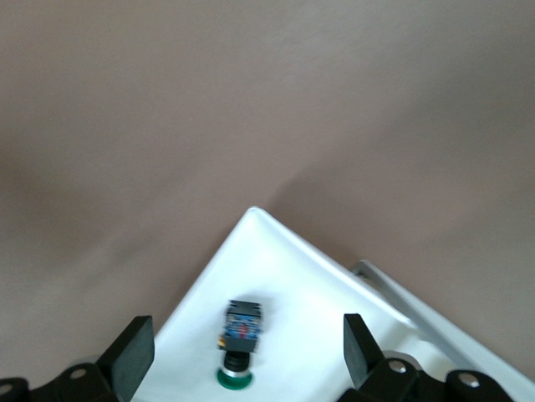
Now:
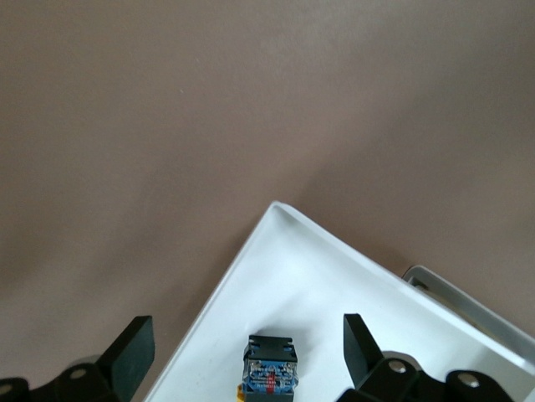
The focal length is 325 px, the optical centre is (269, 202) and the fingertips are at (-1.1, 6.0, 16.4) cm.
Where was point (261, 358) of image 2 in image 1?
[237, 313]
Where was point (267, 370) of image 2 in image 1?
[241, 322]
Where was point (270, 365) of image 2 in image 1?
[243, 318]
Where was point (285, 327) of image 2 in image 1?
[255, 296]
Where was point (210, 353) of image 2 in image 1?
[199, 312]
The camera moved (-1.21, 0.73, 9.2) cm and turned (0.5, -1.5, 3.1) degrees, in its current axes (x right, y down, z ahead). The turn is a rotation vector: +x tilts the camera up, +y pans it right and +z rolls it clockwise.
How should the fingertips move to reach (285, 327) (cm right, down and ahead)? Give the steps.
In image 1: (255, 296)
Lens distortion: small
Corrected for the turn = (255, 296) rotated by (-0.5, 1.5, -3.1) degrees = (269, 299)
Parallax in y = 299 − 327 = -28 px
Pixels from centre = 299 − 202 = 97 px
Depth = (focal length × move down − pixels from centre × move ahead) ÷ parallax = (325 × 0.73 − 97 × 9.2) ÷ (-28) = (237.25 − 892.4) ÷ (-28) = -655.15 ÷ (-28) = 23.4 cm
Right of the camera = (x − centre x) × depth ÷ focal length = (285 − 269) × 23.4 ÷ 325 = 1.2 cm
Down from the camera = (y − centre y) × depth ÷ focal length = (327 − 202) × 23.4 ÷ 325 = 9.0 cm
Offset = (right, down, depth) − fingertips = (1.2, 9.0, 23.4) − (-1.1, 6.0, 16.4) = (2.3, 3.0, 7.0) cm
Between the fingers? no
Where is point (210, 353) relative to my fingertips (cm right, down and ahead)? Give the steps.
In image 1: (199, 312)
Lens distortion: small
Corrected for the turn = (199, 312) rotated by (-0.5, 1.5, -3.1) degrees = (214, 318)
Parallax in y = 318 − 353 = -35 px
Pixels from centre = 318 − 202 = 116 px
Depth = (focal length × move down − pixels from centre × move ahead) ÷ parallax = (325 × 0.73 − 116 × 9.2) ÷ (-35) = (237.25 − 1067.2) ÷ (-35) = -829.95 ÷ (-35) = 23.7 cm
Right of the camera ≈ -4.4 cm
Down from the camera ≈ 11.2 cm
Offset = (right, down, depth) − fingertips = (-4.4, 11.2, 23.7) − (-1.1, 6.0, 16.4) = (-3.3, 5.2, 7.3) cm
Between the fingers? no
